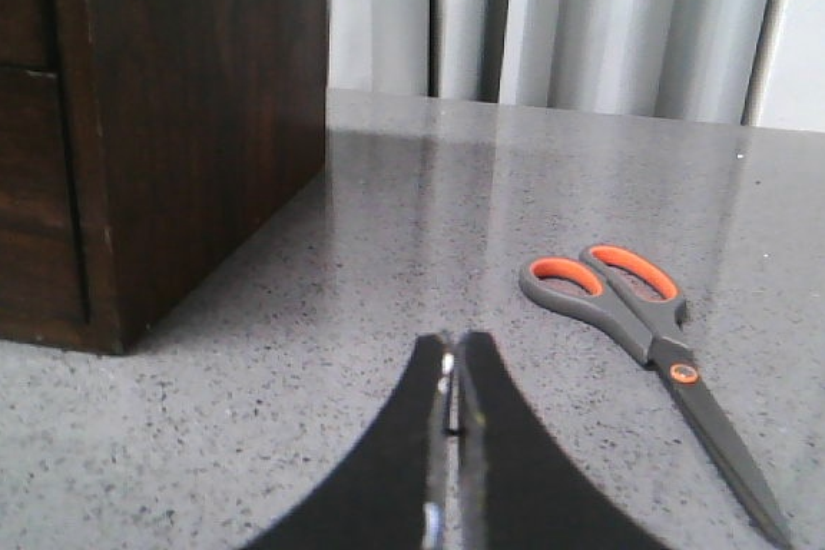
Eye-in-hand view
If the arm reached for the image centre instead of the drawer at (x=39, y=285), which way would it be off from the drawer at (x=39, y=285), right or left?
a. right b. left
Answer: a
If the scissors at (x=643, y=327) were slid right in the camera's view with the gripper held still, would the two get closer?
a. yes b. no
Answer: b
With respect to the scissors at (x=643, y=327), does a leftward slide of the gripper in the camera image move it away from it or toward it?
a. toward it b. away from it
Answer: b
